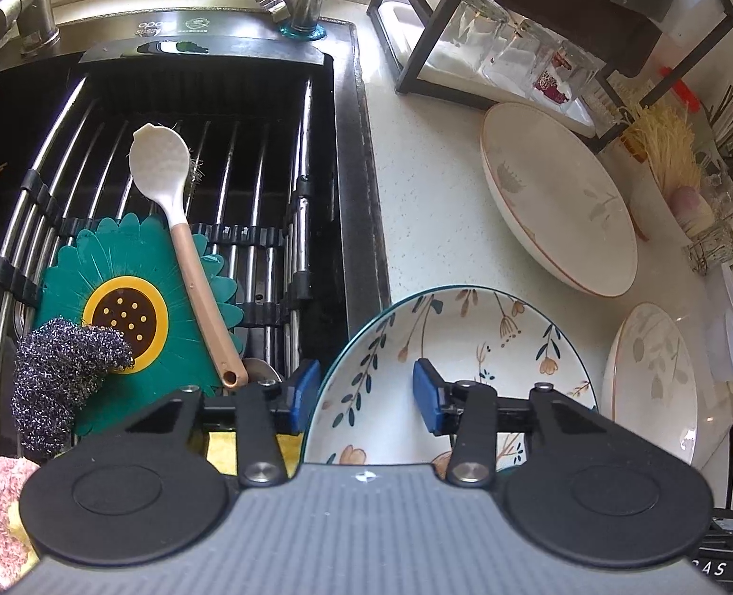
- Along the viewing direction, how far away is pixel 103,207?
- 23.3 cm
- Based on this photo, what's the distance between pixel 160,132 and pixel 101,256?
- 10.5 cm
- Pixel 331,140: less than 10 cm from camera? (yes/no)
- no
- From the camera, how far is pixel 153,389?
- 20.4 cm
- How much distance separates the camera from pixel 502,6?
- 24.5 cm
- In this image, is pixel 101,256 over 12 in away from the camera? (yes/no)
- no
